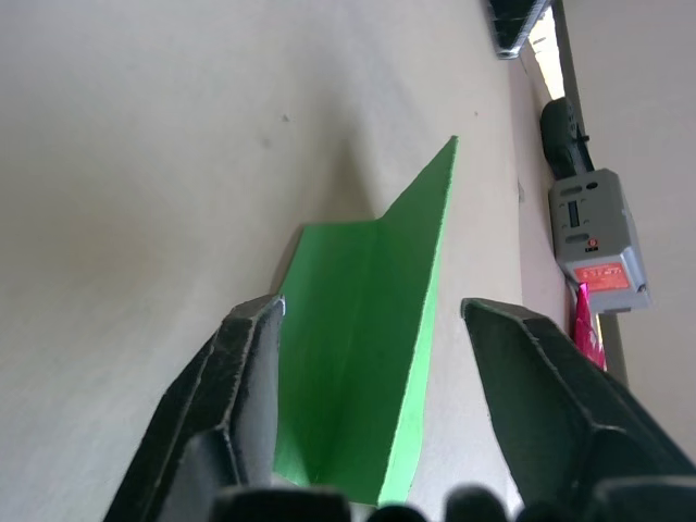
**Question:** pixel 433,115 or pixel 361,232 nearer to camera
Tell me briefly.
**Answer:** Closer: pixel 361,232

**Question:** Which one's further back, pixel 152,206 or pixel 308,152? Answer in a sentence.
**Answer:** Pixel 308,152 lies farther out.

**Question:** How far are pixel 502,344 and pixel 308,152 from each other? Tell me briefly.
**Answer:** About 10.4 cm apart.

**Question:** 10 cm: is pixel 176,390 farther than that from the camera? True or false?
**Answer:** false

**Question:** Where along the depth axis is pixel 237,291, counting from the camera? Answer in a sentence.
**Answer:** The camera is 12.2 cm from pixel 237,291.

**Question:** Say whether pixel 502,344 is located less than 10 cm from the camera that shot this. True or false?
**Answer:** true

